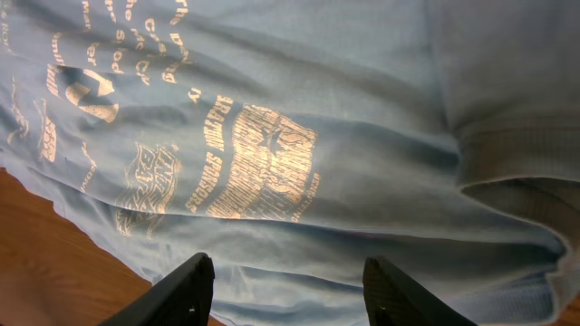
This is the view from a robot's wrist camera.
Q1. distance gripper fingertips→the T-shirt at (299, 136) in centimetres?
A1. around 8.6 centimetres

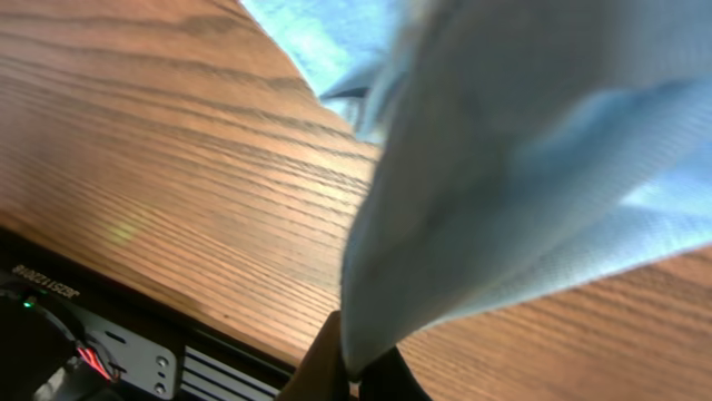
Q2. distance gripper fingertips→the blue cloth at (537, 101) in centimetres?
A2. around 10.3 centimetres

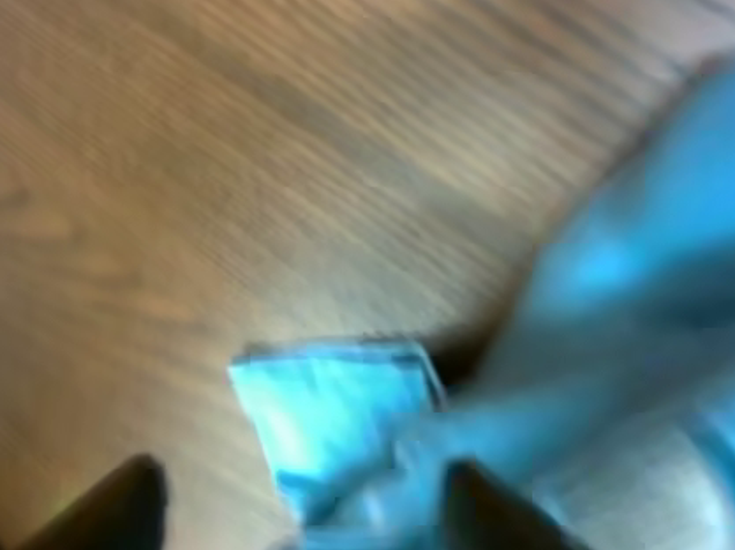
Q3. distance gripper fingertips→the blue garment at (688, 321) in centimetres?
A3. around 10.8 centimetres

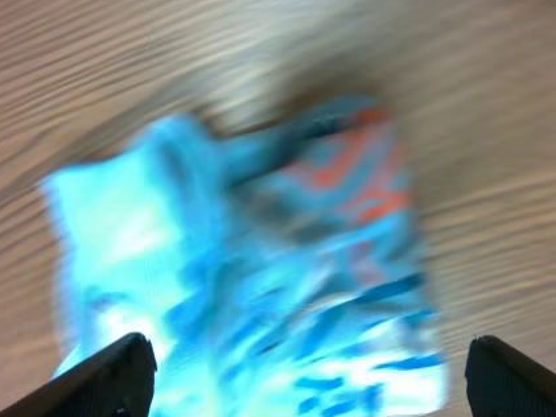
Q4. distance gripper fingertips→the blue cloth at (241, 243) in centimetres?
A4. around 14.9 centimetres

